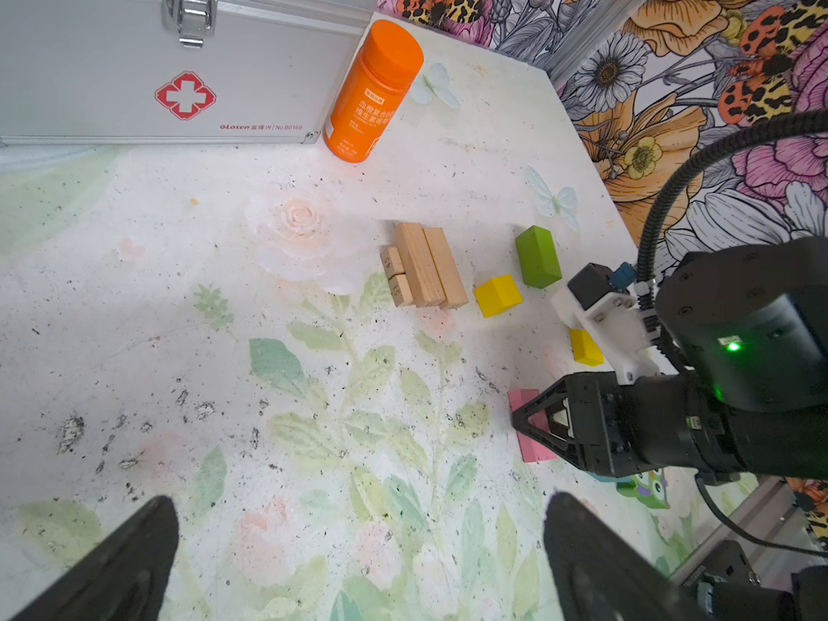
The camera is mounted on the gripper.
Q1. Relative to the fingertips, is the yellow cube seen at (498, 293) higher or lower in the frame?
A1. Higher.

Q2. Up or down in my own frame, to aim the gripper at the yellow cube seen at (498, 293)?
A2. Down.

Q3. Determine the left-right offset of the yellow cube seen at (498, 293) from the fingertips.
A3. Right 138 millimetres.

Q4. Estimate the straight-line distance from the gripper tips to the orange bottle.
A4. ~312 millimetres.

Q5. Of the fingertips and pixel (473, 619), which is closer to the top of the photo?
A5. The fingertips.

